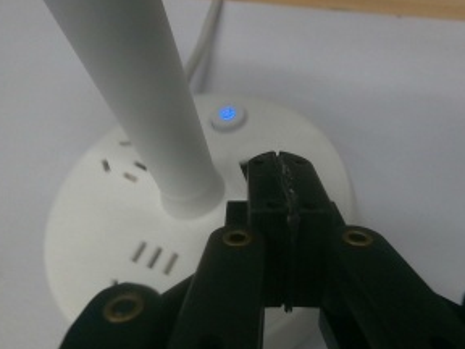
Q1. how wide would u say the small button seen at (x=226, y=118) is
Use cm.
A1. 1.6 centimetres

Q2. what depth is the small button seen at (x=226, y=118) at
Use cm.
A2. 15.3 centimetres

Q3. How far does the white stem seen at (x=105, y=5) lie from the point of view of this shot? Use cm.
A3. 6.8 centimetres

